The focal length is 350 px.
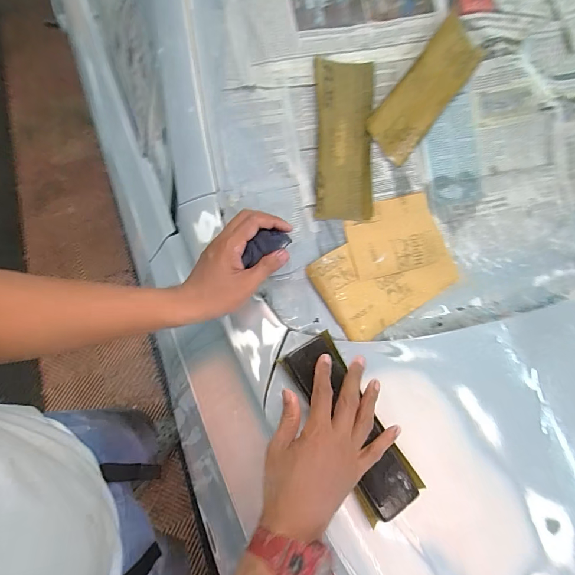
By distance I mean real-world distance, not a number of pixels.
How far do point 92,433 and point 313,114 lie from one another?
23.22 inches

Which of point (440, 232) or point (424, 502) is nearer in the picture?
point (424, 502)

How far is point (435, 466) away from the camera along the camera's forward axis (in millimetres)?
469

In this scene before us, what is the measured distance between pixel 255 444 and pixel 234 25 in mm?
596

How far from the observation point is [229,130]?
0.499 metres

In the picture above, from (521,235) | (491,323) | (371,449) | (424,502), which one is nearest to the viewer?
(371,449)

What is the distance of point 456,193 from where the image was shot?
565mm

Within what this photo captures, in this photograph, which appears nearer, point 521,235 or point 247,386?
point 247,386

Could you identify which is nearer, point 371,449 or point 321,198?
point 371,449

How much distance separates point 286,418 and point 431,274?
1.080 feet

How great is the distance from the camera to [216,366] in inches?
21.32

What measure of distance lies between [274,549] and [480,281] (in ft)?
1.602

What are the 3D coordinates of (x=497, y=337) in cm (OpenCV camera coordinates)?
(31.0, 7.4, 51.7)

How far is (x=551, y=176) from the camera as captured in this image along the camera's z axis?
0.597 meters

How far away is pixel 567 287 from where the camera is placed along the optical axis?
0.578 metres

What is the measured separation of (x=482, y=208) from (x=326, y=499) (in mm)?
500

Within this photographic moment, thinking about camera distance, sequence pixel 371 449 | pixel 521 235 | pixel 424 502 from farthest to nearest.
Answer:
pixel 521 235, pixel 424 502, pixel 371 449

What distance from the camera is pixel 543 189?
597mm

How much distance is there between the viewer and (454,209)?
0.566 m

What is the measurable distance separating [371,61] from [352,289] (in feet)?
1.131

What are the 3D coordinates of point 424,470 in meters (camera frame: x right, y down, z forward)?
(0.181, 0.243, 0.465)

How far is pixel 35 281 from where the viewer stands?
342 mm

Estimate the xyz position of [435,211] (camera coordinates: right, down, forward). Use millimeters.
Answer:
(236, -122, 558)
